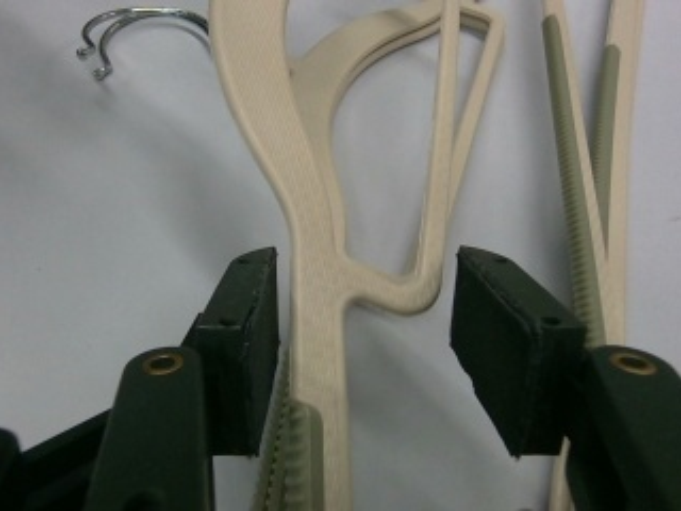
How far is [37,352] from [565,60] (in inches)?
8.78

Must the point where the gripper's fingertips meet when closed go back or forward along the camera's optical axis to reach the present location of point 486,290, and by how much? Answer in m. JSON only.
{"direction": "back", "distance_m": 0.030}

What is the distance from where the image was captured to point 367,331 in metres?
0.13

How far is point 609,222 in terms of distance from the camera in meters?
0.16

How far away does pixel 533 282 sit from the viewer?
0.08 m

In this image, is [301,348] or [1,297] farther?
[1,297]

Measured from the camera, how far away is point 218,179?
0.15 metres

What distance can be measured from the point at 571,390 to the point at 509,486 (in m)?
0.06

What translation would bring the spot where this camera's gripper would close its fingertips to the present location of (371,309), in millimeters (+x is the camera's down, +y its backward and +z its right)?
(9, -22, 3)

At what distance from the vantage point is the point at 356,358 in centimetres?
12.7

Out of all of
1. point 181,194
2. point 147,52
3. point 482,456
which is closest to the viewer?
point 482,456

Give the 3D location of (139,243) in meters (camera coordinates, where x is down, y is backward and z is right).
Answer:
(-0.004, -0.138, -0.061)

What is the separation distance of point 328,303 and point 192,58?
0.394ft

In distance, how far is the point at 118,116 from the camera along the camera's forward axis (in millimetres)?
163

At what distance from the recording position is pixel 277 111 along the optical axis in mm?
98

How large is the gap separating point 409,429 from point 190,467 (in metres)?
0.08

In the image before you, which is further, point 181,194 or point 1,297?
point 181,194

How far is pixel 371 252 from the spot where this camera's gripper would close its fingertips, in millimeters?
33

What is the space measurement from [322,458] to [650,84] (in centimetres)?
21.5

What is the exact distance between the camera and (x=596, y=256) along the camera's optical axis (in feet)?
0.48

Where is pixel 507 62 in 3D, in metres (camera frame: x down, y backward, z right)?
(-0.084, -0.202, 0.072)

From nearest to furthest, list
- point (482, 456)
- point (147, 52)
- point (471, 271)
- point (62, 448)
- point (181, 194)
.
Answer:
point (62, 448), point (471, 271), point (482, 456), point (181, 194), point (147, 52)

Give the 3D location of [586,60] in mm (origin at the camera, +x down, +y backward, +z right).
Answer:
(-87, -209, 110)

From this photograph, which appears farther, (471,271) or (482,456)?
(482,456)

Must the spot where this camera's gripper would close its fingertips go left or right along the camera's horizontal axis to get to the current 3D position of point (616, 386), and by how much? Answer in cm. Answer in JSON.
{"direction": "right", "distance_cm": 3.1}

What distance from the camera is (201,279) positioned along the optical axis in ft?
0.44

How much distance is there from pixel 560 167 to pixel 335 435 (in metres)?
0.13
